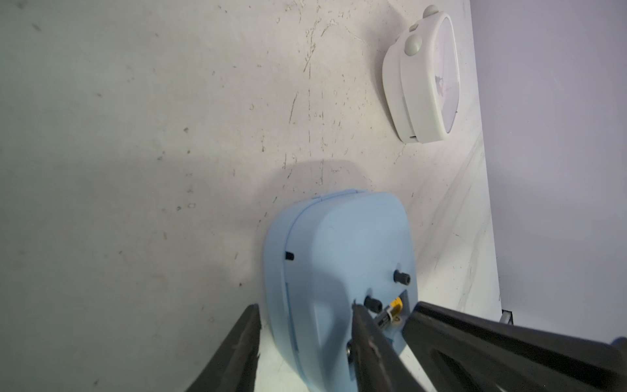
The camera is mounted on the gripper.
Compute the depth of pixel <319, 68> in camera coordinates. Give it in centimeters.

about 15.3 cm

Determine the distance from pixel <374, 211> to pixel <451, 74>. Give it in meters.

about 0.192 m

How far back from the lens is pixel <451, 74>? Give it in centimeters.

about 22.3 cm

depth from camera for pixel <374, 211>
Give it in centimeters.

about 12.3 cm

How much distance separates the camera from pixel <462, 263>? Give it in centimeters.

about 31.8 cm

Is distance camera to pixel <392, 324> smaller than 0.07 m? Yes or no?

no

